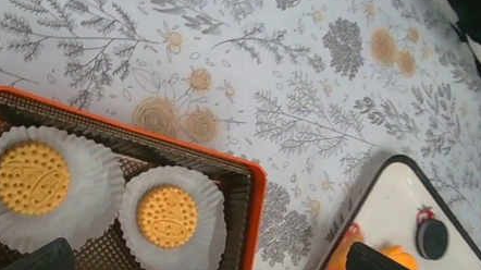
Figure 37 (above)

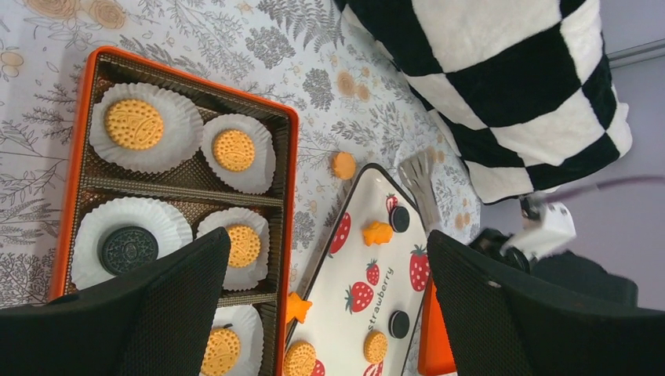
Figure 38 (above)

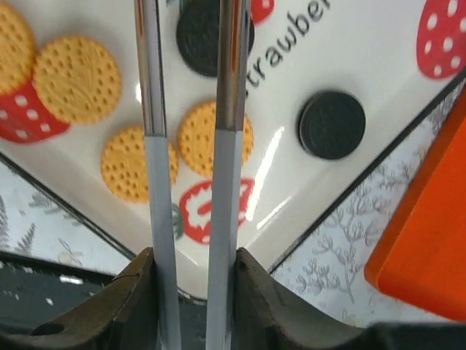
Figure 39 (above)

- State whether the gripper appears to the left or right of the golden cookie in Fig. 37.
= right
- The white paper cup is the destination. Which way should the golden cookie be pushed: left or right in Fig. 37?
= right
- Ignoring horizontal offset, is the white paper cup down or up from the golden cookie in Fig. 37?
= down
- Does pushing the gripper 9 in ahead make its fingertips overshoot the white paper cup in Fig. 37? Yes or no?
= yes
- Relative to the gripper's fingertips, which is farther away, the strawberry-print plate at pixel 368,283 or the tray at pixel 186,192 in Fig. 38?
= strawberry-print plate
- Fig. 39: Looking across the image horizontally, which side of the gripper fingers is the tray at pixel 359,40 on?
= right
